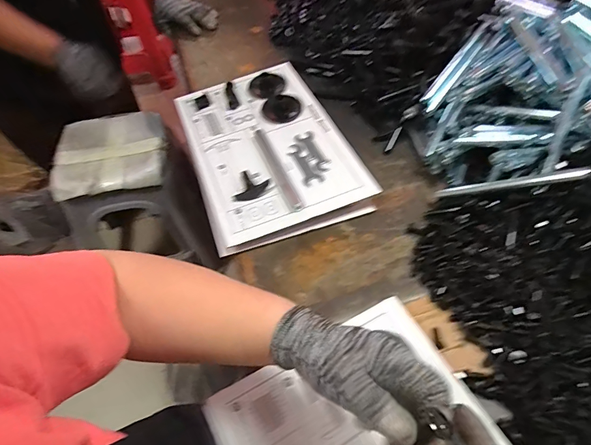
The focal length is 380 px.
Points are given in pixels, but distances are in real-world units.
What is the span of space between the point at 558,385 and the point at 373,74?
1.913 ft

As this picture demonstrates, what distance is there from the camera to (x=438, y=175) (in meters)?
0.59

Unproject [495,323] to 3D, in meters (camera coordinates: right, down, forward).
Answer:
(0.228, 0.115, 0.430)

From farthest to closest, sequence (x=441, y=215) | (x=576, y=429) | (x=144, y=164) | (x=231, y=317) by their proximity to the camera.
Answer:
1. (x=144, y=164)
2. (x=441, y=215)
3. (x=576, y=429)
4. (x=231, y=317)

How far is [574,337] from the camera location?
0.39m

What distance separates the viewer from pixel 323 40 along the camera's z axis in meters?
0.79

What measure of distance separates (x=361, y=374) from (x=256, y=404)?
0.17 meters

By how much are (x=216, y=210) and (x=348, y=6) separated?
563 millimetres

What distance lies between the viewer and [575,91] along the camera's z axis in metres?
0.48

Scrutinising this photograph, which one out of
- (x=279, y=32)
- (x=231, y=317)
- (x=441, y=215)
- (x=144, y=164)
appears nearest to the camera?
(x=231, y=317)

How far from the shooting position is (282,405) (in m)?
0.37

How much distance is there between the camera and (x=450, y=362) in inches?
16.51

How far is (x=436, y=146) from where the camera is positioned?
57.4 centimetres

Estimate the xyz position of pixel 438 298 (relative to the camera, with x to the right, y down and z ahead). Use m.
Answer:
(0.175, 0.092, 0.462)

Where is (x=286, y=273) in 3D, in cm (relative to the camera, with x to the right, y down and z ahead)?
(-1.2, 6.7, 50.1)

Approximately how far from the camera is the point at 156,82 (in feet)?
7.22

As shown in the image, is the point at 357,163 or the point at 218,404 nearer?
the point at 218,404

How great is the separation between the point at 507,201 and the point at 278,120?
0.38 meters

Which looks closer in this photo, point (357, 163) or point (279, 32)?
point (357, 163)

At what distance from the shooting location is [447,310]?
457 mm

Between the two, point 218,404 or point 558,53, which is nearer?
point 218,404

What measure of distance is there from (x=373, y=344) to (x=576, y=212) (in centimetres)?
35.2

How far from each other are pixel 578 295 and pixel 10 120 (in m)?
1.83
